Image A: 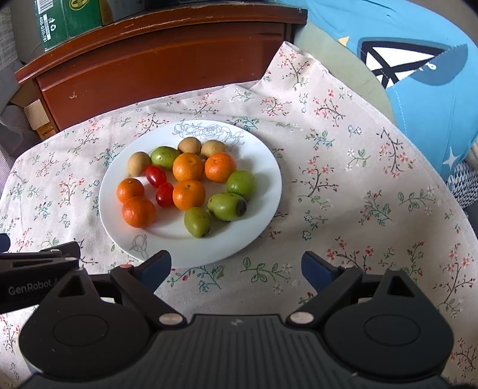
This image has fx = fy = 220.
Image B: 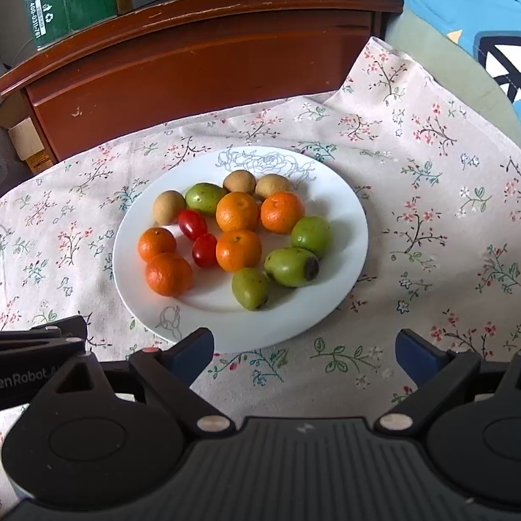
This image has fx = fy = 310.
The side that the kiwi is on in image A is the left.
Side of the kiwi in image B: left.
